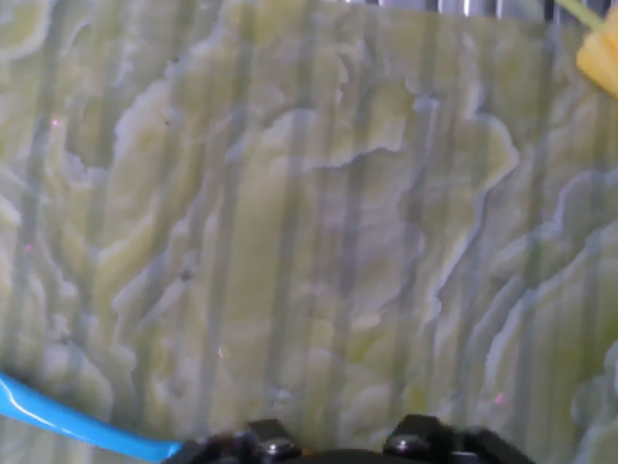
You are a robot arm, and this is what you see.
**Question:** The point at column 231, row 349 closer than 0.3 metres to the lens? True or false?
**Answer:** false

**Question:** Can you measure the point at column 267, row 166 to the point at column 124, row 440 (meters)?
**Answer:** About 0.18 metres, straight-line.

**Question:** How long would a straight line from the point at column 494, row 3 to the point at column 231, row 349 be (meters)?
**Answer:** My estimate is 0.28 metres.

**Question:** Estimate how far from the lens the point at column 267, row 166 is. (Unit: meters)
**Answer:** Approximately 0.43 metres.

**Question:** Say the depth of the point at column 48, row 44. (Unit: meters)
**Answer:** Roughly 0.44 metres from the viewpoint.

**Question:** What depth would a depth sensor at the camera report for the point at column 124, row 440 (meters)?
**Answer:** It's about 0.40 metres away.

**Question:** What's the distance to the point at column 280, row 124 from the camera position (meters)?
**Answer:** Approximately 0.43 metres.

